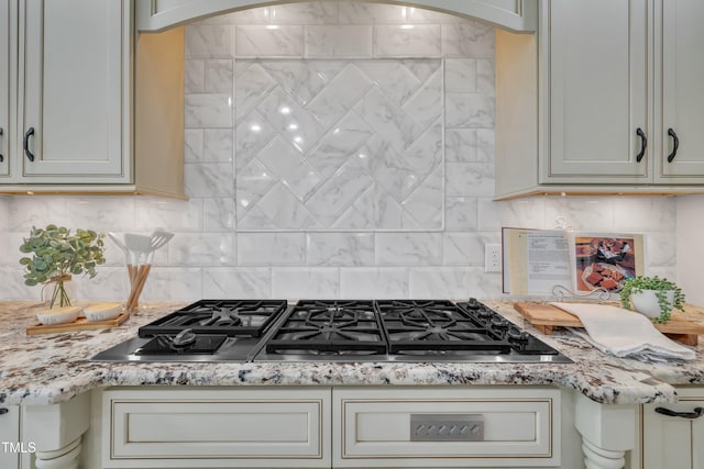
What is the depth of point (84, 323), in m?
1.171
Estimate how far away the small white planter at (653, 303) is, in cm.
110.9
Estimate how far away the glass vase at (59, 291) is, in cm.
128.2
